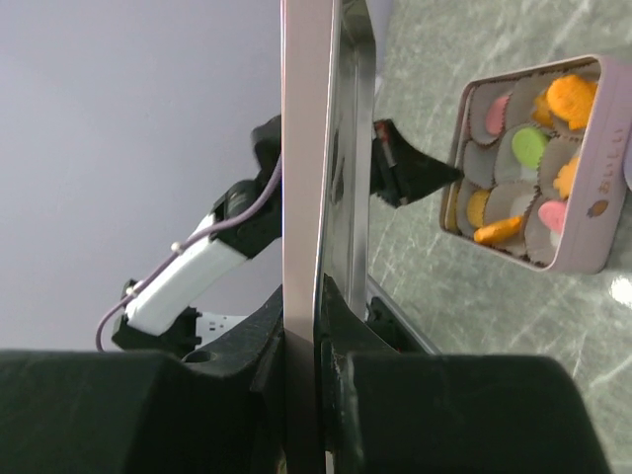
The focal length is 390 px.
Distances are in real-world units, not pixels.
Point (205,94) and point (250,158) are 149 mm apart.
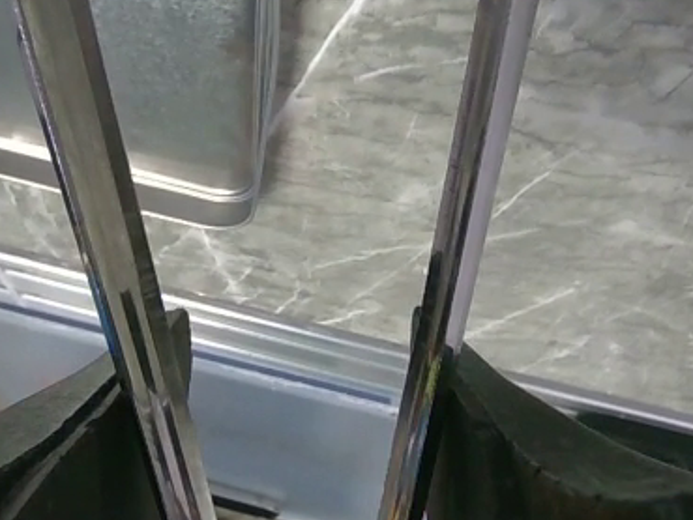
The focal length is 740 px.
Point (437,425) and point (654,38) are 112 mm apart.
